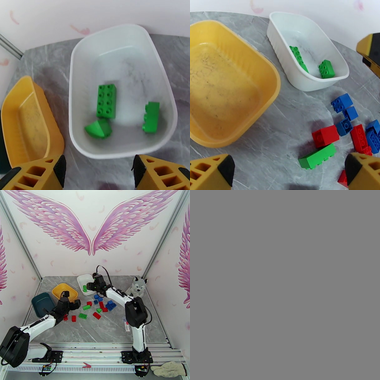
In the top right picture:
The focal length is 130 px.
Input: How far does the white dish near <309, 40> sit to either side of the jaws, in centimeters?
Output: 6.2 right
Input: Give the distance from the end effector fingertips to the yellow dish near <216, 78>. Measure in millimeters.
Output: 212
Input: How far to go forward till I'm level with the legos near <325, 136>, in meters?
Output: 0.109
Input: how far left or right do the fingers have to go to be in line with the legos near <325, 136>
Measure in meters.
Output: 0.061 right
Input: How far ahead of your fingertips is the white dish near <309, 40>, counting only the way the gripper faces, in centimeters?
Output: 37.1
